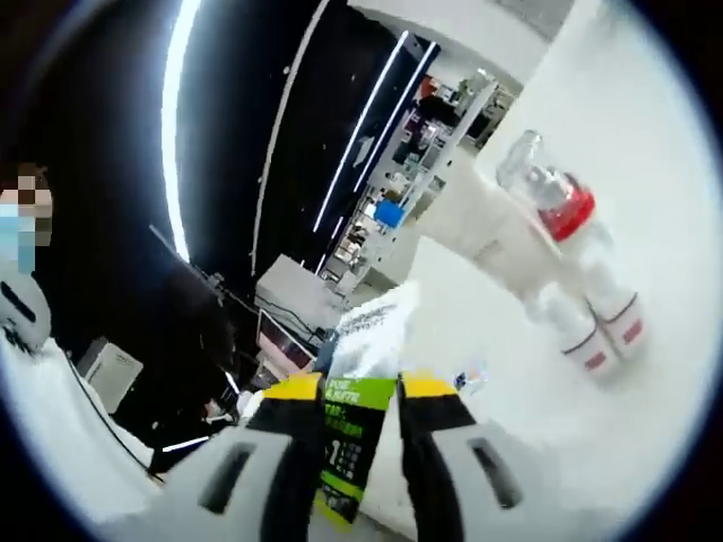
[INFO] proximity winner the point at (247, 105) vs the point at (546, 388): point at (546, 388)
[INFO] camera depth of the point at (337, 233) (cm): 589
[INFO] measured distance the point at (247, 105) to the point at (546, 388) (cm): 278
